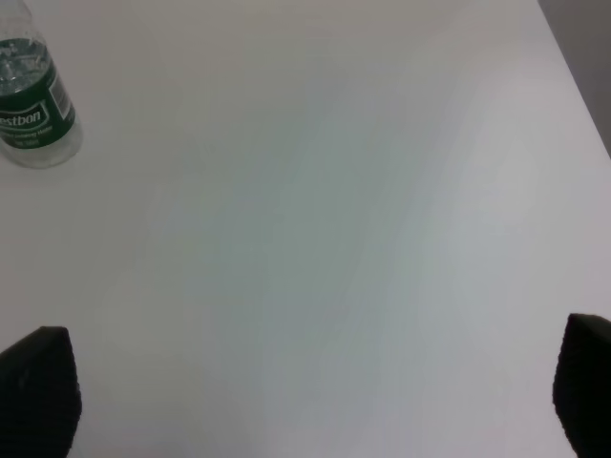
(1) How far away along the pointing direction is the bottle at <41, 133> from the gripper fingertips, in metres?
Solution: Still 0.261 metres.
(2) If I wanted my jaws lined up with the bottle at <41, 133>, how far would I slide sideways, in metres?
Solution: 0.167 metres to the left to line up with the bottle at <41, 133>.
